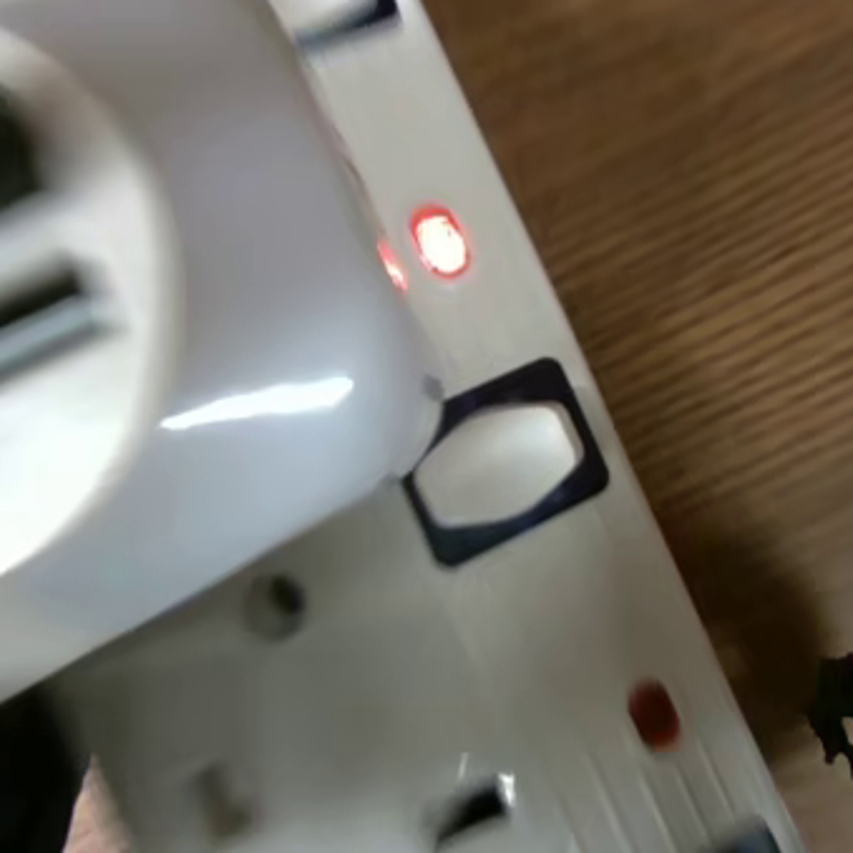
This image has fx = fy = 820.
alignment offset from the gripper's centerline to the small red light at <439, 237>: 0.5 cm to the left / 5.1 cm up
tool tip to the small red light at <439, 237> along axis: 1.3 cm
